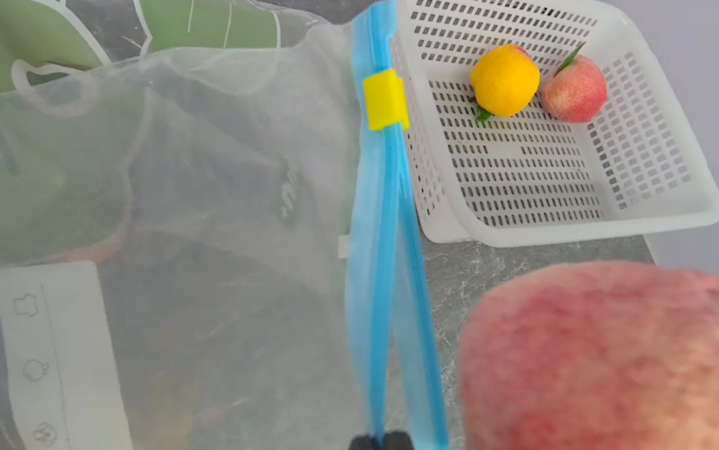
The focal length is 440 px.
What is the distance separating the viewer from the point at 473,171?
1.553 feet

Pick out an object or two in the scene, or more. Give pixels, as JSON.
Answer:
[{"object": "small yellow slider", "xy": [384, 99]}, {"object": "clear plastic zip-top bag", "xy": [211, 244]}]

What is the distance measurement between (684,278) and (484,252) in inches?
14.67

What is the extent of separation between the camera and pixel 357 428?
13.11 inches

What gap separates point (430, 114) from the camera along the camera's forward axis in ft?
1.100

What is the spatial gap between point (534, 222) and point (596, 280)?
16.90 inches

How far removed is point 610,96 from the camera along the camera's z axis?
20.90 inches

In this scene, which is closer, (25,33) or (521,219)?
(25,33)

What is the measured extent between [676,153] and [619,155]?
5.8 cm

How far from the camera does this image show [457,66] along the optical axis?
507mm

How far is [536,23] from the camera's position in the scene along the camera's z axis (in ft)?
1.619

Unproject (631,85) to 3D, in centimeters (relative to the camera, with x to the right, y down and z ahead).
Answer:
(32.6, -15.7, 51.4)

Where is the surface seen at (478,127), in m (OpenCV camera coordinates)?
(0.137, -0.105, 0.500)

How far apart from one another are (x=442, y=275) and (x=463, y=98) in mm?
210

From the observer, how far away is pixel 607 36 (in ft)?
1.719

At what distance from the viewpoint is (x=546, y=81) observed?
0.531 meters
